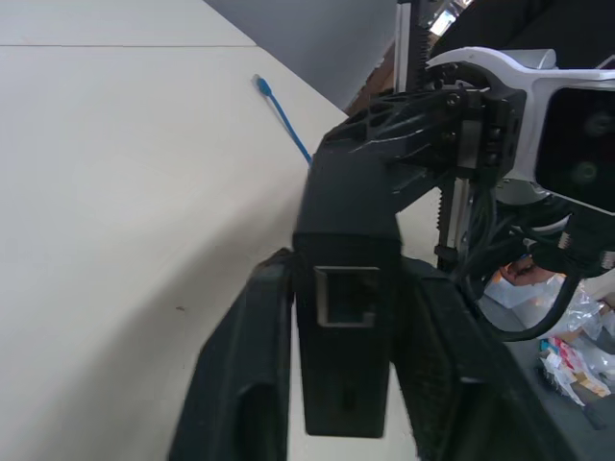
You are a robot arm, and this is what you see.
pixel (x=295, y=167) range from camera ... 15.5 in.
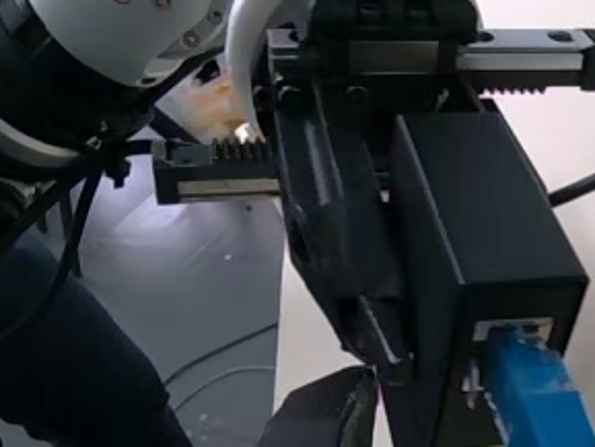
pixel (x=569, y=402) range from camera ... 3.9 in.
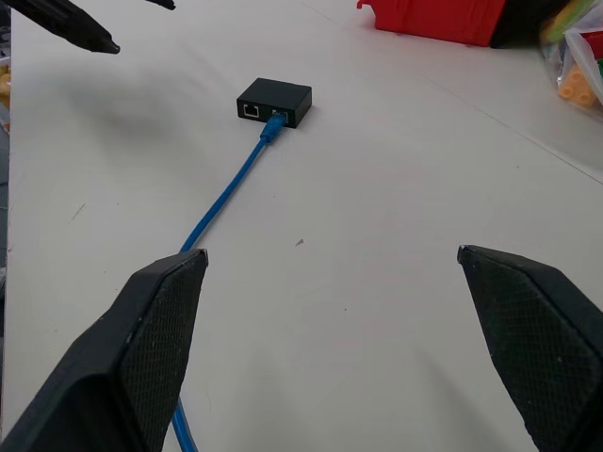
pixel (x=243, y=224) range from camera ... 8.9 in.
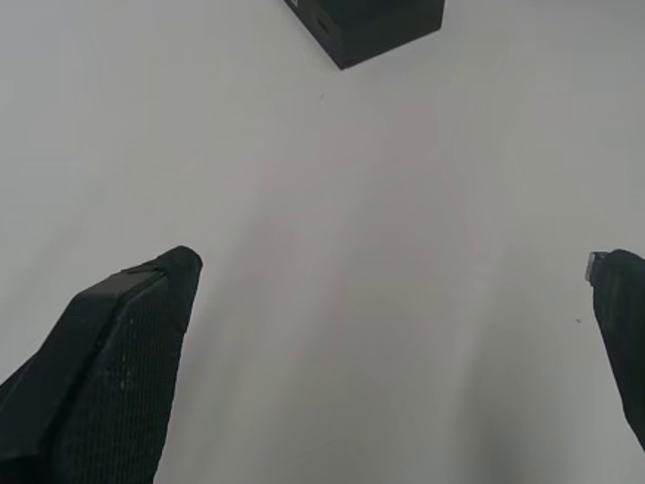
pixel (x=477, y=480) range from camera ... 5.3 in.
